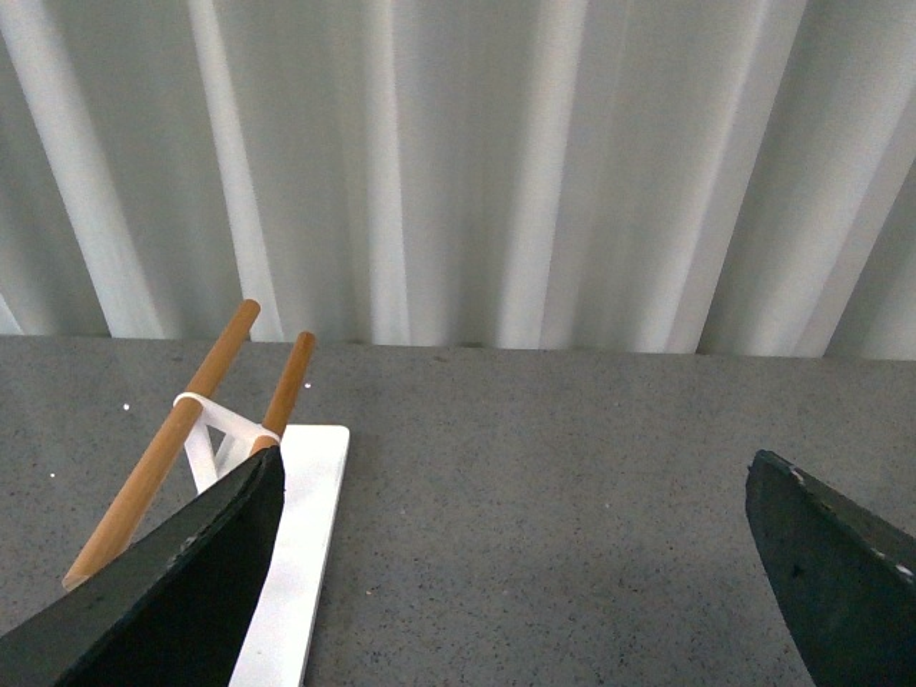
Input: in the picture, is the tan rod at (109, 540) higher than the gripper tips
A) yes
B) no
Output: B) no
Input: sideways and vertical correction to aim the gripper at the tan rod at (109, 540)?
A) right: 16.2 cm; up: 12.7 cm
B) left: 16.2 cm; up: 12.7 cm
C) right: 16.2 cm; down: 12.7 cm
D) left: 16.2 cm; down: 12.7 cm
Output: D) left: 16.2 cm; down: 12.7 cm
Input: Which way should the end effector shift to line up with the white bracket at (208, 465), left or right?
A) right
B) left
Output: B) left
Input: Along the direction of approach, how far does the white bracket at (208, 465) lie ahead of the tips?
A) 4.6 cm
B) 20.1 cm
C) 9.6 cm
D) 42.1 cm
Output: B) 20.1 cm
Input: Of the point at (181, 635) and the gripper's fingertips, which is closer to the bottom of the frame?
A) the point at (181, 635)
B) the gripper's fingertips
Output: A) the point at (181, 635)
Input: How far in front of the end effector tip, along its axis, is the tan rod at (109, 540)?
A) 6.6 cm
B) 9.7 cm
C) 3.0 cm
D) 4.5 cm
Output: B) 9.7 cm
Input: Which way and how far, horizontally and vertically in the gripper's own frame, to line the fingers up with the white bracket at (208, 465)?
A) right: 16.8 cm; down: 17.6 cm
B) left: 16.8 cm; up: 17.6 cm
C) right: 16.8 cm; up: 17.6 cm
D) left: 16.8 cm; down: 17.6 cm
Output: D) left: 16.8 cm; down: 17.6 cm
